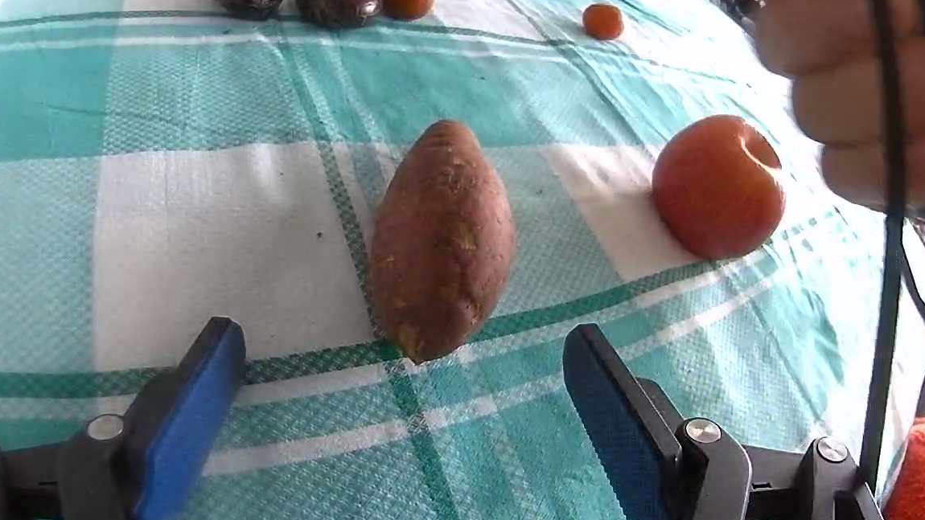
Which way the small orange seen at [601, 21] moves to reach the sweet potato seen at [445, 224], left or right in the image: left.
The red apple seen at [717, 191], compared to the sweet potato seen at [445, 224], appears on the right side in the image.
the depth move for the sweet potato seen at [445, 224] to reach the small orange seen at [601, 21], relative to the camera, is farther
